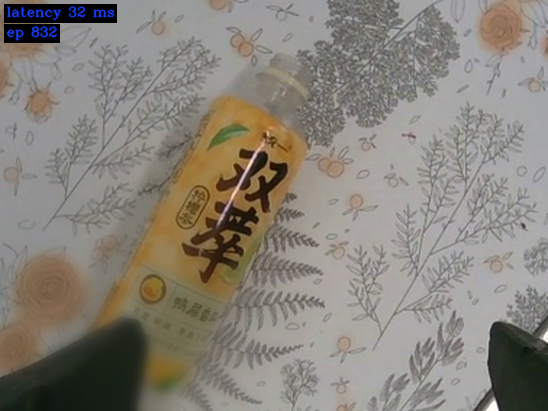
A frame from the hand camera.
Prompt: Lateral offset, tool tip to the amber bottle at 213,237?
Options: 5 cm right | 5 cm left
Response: 5 cm left

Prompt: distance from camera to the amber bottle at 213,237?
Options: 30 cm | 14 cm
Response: 30 cm

